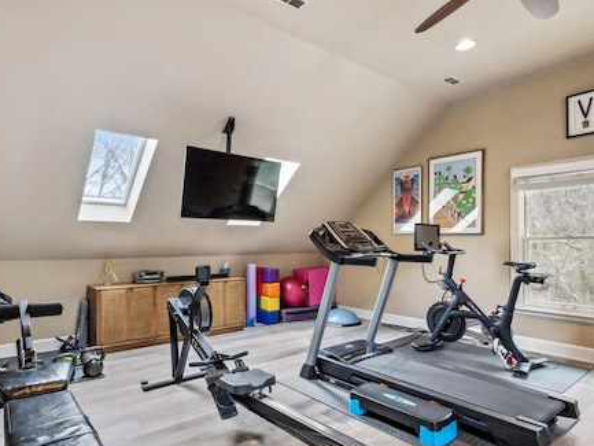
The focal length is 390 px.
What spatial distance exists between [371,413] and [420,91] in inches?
162

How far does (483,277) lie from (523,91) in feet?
7.75

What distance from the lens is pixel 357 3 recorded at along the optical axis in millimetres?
3343

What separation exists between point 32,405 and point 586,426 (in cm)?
357

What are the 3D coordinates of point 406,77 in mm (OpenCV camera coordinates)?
(1293, -1727, 4891)

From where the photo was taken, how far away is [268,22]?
141 inches

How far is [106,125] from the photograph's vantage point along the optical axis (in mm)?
3748

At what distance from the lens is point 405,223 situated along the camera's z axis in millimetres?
6212

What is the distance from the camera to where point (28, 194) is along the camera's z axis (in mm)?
3843

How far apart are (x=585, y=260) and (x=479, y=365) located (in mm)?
1712

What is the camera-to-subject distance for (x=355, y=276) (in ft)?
22.6

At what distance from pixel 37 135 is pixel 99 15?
125cm

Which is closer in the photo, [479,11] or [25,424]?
[25,424]

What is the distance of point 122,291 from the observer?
182 inches

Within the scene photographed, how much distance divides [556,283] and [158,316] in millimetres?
4856

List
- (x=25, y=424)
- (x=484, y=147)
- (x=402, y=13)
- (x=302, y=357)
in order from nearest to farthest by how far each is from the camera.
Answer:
(x=25, y=424) → (x=402, y=13) → (x=302, y=357) → (x=484, y=147)

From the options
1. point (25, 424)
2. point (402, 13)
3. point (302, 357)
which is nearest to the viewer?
point (25, 424)

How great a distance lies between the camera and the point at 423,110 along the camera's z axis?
5.73 metres

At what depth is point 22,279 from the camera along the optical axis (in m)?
4.41

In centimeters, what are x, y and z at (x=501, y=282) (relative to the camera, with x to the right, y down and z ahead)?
(260, 77, 517)

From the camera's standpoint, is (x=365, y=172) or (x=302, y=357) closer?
(x=302, y=357)

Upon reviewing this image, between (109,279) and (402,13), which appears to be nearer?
(402,13)

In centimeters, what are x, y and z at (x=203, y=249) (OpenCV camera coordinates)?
(-143, 40, 579)
